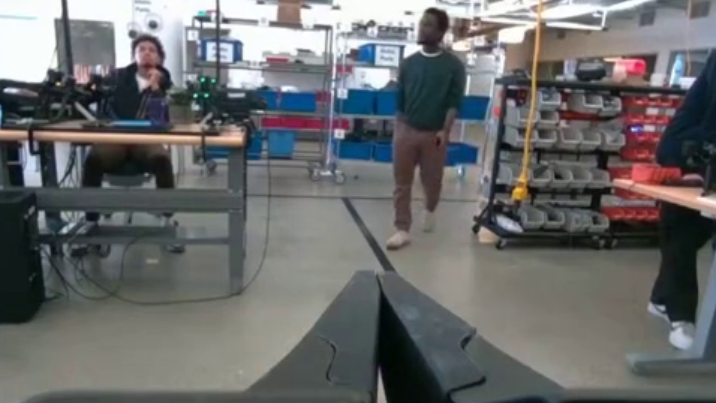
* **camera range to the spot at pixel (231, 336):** 2.18 m
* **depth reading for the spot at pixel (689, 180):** 2.28 m
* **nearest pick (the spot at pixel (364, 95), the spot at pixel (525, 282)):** the spot at pixel (525, 282)
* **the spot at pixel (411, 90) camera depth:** 3.03 m
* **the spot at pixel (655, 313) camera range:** 2.80 m
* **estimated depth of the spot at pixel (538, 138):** 3.52 m
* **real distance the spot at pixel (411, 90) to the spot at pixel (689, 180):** 1.52 m
